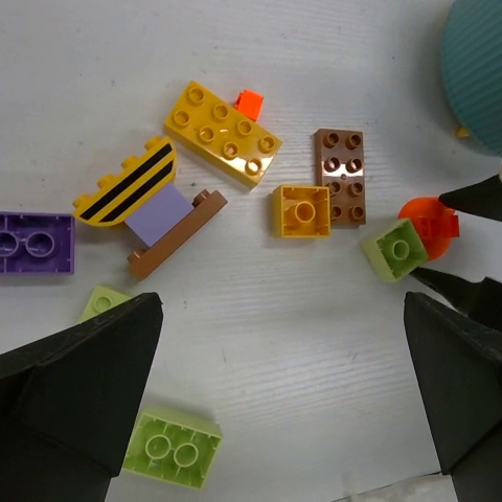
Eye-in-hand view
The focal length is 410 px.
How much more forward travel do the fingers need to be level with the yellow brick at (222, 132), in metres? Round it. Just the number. 0.12
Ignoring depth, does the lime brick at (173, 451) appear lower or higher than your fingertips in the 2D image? lower
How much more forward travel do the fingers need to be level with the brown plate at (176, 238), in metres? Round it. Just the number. 0.06
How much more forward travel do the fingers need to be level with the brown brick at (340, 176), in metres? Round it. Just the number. 0.13
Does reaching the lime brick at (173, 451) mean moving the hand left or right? left
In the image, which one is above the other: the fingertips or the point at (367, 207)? the point at (367, 207)
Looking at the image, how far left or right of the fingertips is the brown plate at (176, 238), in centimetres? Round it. left: 6
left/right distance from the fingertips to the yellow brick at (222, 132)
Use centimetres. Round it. left: 4
